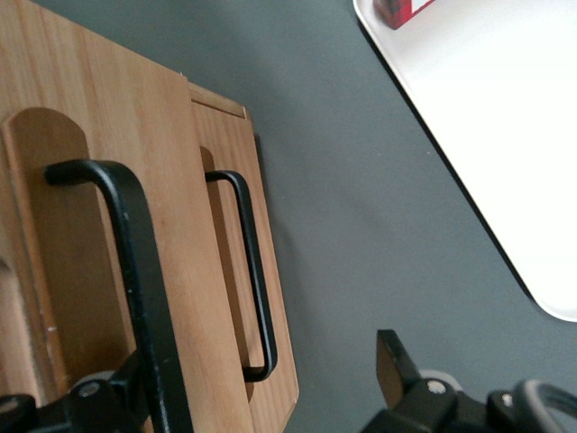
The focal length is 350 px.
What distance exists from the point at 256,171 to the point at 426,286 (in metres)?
0.214

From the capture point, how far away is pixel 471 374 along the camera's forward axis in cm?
35.3

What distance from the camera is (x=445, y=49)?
12.62 inches

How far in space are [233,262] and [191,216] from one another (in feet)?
0.297

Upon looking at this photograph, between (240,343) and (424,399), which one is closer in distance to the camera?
(424,399)

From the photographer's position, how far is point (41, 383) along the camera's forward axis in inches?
4.66

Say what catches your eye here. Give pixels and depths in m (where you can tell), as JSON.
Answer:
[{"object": "beige tray", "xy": [487, 135], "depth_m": 0.320}, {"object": "black wire bar handle", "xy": [135, 262]}, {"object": "matching handle", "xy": [255, 271], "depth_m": 0.267}]

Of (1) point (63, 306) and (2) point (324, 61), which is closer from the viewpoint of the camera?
(1) point (63, 306)

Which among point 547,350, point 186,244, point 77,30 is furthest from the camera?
point 547,350

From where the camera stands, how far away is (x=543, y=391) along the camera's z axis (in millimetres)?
92

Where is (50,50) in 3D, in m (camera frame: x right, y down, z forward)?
(-0.105, -0.072, 0.149)

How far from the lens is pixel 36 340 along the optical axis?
120mm

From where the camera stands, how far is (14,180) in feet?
0.406

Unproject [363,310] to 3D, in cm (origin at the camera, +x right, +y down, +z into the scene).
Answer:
(7.8, 10.3, 38.1)

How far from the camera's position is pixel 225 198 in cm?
29.7

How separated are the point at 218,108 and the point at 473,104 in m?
0.238

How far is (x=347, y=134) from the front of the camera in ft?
1.189

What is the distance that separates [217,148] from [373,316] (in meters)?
0.240
